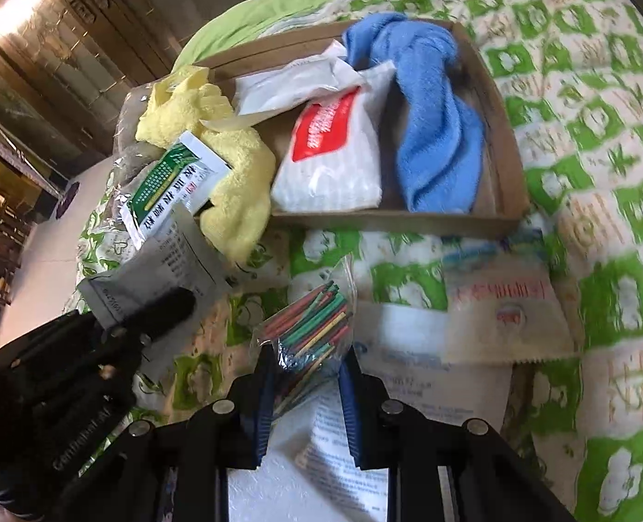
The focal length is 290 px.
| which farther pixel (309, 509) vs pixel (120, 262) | Pixel (120, 262) |
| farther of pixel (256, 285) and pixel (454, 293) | Pixel (256, 285) |
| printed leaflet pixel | (425, 383) |
